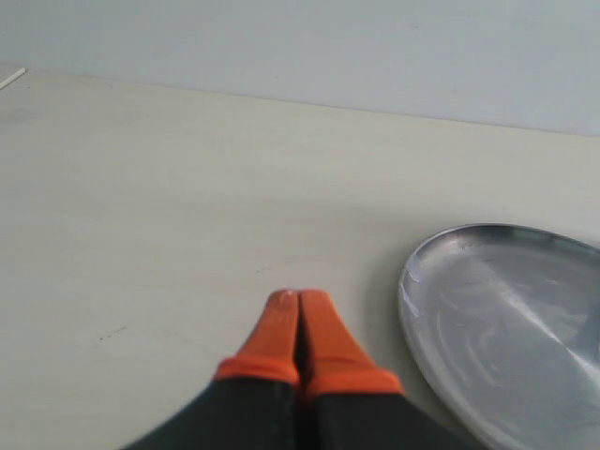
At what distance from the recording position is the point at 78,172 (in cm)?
45.5

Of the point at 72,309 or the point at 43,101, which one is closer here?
the point at 72,309

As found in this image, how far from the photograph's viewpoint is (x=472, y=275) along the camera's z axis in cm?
38.9

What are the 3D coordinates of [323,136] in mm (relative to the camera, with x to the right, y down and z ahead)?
(32, -86, 580)

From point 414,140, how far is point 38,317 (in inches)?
18.29

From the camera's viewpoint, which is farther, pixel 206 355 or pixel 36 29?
pixel 36 29

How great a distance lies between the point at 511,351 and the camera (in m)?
0.330

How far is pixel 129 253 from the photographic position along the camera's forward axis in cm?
37.0

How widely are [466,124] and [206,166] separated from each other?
0.385 metres

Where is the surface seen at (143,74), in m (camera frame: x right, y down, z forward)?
(-0.213, -0.180, 0.642)

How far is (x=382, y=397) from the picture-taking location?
7.3cm

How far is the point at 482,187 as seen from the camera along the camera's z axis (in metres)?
0.522

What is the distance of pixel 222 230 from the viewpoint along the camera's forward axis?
40.7 centimetres

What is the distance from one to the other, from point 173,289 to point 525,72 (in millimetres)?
549

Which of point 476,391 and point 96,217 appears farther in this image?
point 96,217

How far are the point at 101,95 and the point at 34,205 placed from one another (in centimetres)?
24.4

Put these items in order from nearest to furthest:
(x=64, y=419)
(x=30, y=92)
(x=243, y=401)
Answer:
(x=243, y=401), (x=64, y=419), (x=30, y=92)

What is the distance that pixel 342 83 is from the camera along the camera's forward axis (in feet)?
2.116

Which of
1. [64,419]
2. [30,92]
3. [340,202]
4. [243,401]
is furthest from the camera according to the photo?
[30,92]

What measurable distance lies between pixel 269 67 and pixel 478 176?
0.308 metres

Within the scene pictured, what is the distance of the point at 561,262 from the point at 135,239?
369mm

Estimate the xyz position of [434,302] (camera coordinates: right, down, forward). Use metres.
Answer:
(0.105, 0.075, 0.357)

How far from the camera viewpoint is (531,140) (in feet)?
2.104
